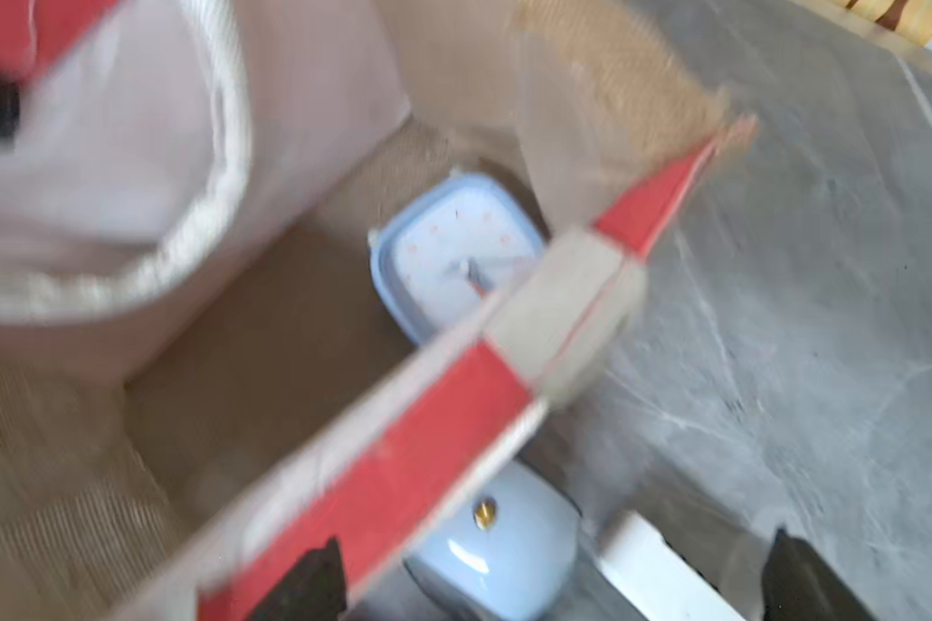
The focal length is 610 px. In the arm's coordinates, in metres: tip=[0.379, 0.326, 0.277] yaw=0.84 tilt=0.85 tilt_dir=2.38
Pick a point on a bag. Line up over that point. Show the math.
Bag: at (32, 426)
Going straight down, the gripper lands at: (527, 529)
Gap right in the image ≈ -0.223 m
Gap up in the image ≈ 0.038 m
Image right, in the arm's axes = (cos(yaw), sin(yaw)) = (cos(0.84), sin(0.84)) = (0.667, 0.745)
Image up, in the arm's axes = (-sin(yaw), cos(yaw)) = (-0.745, 0.667)
Move = gap right × image right + gap up × image up = -0.223 × (0.667, 0.745) + 0.038 × (-0.745, 0.667) = (-0.177, -0.141) m
Target = tip + move = (0.379, 0.326) + (-0.177, -0.141) = (0.202, 0.185) m
Distance to move = √((-0.177)² + (-0.141)²) = 0.226 m
Lined up already (within 0.02 m)? 0.226 ≥ 0.02, so no
